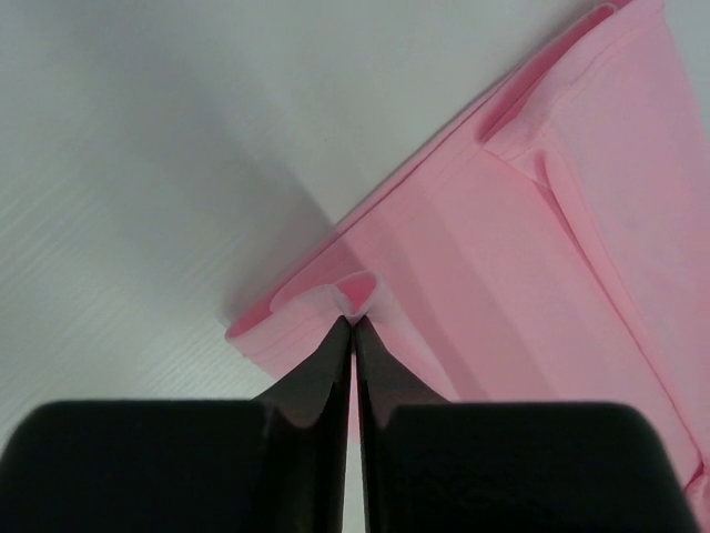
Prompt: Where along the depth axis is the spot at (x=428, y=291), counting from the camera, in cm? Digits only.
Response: 23.3

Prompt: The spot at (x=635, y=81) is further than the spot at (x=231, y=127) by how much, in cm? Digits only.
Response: 5.0

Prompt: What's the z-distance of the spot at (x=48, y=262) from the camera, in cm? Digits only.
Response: 17.6

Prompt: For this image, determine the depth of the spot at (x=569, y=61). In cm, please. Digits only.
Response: 21.5

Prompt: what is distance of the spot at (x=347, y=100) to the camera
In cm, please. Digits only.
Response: 19.5

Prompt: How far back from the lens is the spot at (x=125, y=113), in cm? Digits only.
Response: 17.0

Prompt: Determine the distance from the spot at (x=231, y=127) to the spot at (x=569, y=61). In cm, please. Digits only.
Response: 16.9

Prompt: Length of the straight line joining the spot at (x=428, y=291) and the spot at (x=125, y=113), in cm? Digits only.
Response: 16.1

